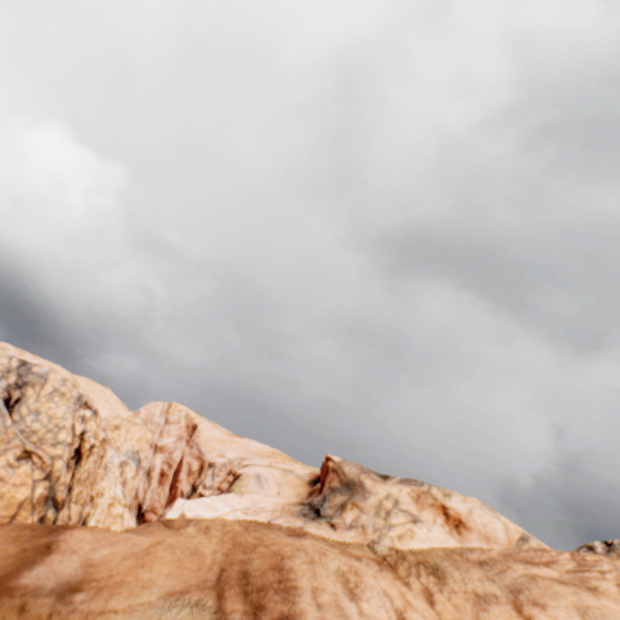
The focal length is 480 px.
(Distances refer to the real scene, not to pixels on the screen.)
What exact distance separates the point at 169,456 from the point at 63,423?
15.5 metres

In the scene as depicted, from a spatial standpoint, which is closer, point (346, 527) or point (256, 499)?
point (346, 527)

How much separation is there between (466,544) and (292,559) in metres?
31.7

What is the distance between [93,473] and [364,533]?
22.1 meters

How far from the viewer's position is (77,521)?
3587 cm

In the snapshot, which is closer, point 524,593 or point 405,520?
point 524,593

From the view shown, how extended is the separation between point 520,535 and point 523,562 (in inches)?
1172

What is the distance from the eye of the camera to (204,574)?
232 inches

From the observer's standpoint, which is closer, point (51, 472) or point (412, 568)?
point (412, 568)

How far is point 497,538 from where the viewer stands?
111 feet

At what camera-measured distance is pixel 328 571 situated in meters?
6.91

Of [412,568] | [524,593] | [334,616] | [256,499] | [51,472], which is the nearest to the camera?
[334,616]

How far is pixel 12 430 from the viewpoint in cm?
2926

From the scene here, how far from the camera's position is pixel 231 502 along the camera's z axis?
36119 mm

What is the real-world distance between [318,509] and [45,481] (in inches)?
750

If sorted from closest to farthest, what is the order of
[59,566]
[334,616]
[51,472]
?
[59,566] → [334,616] → [51,472]

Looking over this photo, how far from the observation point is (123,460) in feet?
151

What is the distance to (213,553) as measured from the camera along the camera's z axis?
6.41m

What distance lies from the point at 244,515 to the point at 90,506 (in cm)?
1312

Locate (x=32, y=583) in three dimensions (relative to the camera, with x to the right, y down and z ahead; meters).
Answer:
(-2.81, 2.76, 4.66)

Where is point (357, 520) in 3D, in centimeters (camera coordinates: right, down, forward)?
(304, 1428, 3269)

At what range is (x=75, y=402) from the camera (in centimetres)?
3521

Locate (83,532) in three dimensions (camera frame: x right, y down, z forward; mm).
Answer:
(-2748, 2687, 5609)
